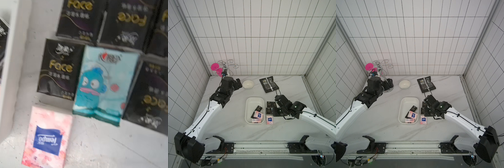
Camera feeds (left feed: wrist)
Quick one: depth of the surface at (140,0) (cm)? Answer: around 18.8 cm
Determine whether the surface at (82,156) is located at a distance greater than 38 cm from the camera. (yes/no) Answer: no
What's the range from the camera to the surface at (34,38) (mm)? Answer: around 213 mm
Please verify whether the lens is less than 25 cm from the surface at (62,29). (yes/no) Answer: yes
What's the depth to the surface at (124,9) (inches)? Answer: around 7.4 in
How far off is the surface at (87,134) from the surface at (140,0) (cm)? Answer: around 14.7 cm
